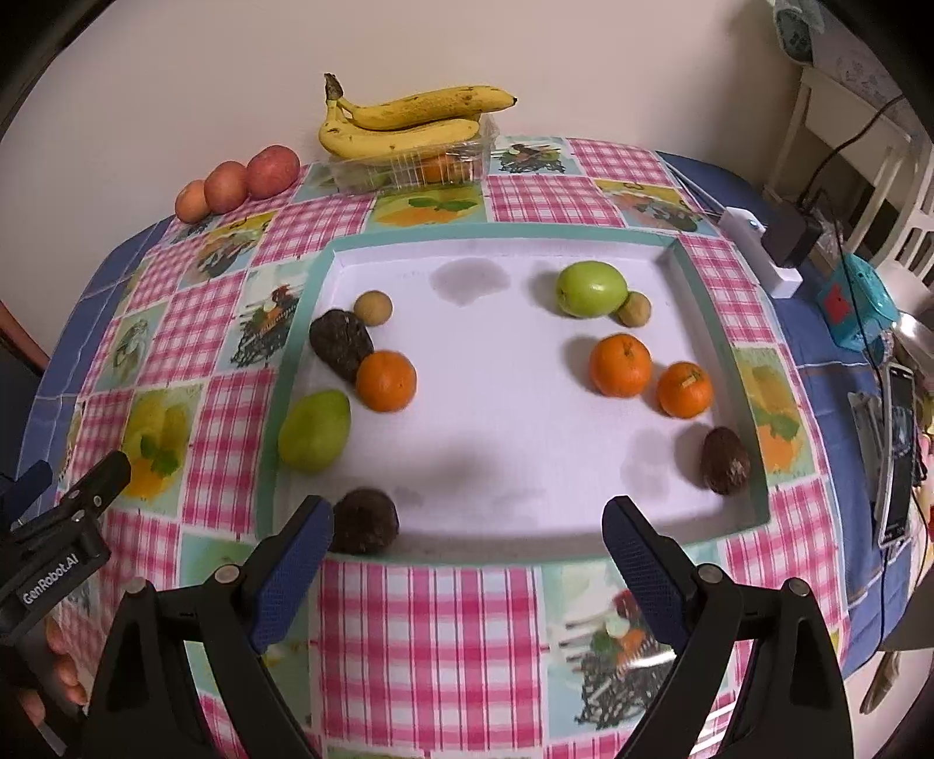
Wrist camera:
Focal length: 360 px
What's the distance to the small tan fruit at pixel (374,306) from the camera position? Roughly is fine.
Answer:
23 cm
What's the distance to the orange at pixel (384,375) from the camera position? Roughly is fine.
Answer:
19 cm
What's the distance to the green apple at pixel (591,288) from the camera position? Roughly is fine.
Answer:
21 cm
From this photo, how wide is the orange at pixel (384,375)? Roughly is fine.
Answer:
3 cm
